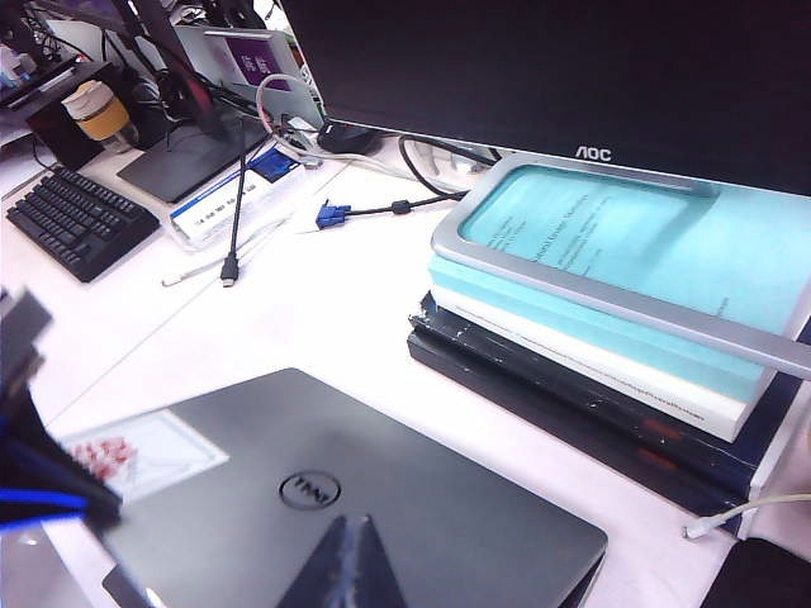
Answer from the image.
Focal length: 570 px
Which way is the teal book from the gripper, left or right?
Right.
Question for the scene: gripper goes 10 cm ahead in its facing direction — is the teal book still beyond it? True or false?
True.
